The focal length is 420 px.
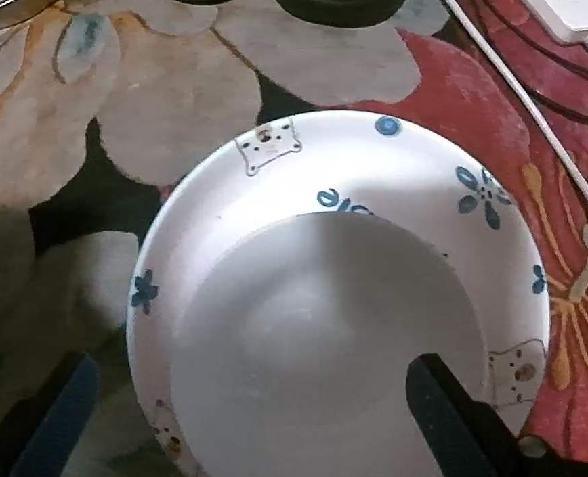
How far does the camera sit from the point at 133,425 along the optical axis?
0.198 metres

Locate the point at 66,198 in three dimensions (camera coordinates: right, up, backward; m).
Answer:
(-0.139, 0.026, -0.229)

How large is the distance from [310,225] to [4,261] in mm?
201

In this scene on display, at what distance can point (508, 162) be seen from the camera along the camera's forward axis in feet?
0.804

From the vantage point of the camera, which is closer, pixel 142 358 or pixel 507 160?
pixel 142 358

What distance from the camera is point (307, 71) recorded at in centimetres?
25.6

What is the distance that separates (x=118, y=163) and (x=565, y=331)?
298mm

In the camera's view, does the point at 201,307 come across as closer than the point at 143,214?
Yes

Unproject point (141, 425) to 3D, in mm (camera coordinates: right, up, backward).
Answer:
(-81, -102, -198)

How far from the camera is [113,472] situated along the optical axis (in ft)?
0.622

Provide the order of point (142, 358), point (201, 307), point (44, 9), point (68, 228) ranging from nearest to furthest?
point (201, 307) < point (142, 358) < point (68, 228) < point (44, 9)

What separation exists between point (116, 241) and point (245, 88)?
0.406 ft

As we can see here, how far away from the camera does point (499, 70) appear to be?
265 millimetres

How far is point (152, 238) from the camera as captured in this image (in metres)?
0.167

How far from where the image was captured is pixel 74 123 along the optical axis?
9.54 inches

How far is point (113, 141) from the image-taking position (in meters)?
0.239

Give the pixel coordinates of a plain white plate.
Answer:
(328,362)

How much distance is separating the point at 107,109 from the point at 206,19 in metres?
0.098
